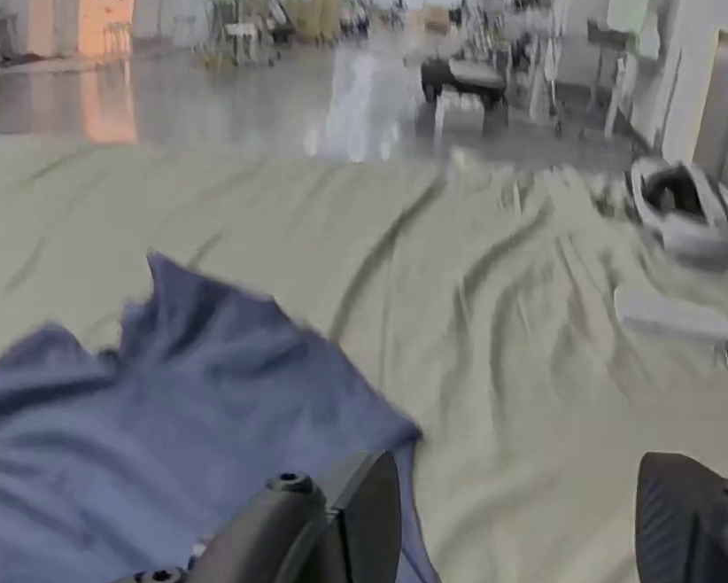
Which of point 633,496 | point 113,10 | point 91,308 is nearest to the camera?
point 633,496

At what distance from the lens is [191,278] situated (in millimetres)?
535

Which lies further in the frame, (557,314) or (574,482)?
(557,314)

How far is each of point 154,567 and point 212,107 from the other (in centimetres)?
392.5

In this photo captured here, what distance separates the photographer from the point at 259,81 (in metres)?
4.58

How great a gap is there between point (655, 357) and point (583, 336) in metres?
0.08

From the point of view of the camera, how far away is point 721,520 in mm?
63

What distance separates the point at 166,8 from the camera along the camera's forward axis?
231.91 inches

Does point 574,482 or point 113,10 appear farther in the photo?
point 113,10

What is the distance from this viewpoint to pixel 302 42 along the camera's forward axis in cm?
639.9

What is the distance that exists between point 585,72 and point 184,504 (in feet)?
17.77

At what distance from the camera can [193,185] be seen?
0.84 metres

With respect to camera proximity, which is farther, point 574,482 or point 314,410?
point 314,410

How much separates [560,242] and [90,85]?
535.8 centimetres

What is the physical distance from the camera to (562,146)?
3124 millimetres

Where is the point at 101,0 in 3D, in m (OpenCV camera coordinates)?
(-4.001, -3.820, 5.894)

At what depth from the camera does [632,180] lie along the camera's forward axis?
2.644 feet

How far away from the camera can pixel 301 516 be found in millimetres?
83

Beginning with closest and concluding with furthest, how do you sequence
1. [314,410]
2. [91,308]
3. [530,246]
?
[314,410] → [91,308] → [530,246]

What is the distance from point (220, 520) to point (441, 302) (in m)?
0.34

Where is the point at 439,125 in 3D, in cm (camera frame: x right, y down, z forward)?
(48.8, -113.9, 332.0)

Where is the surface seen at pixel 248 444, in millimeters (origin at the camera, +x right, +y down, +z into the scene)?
(-96, 120, 393)

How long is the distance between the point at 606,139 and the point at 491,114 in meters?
0.93
